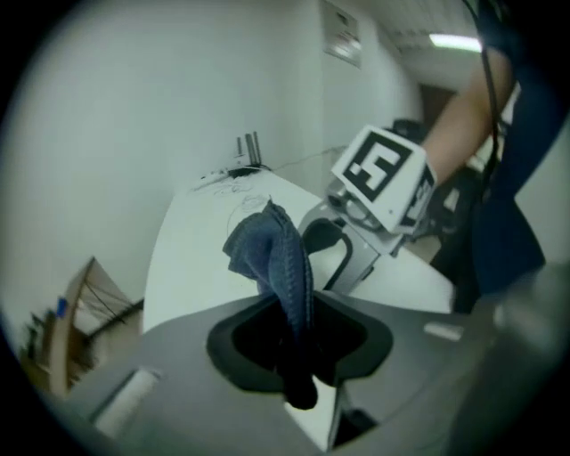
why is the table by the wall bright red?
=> It isn't red, the table is white.
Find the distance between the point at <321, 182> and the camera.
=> Its depth is about 120.6 cm.
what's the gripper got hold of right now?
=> a piece of dark blue fabric
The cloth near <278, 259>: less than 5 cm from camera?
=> No.
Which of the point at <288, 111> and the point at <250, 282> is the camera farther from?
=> My answer is the point at <288, 111>.
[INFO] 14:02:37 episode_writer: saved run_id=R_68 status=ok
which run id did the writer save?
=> R_68
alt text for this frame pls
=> Wrist camera view of a gripper with blue fabric over a white table
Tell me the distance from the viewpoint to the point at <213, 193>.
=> Around 59.8 cm.
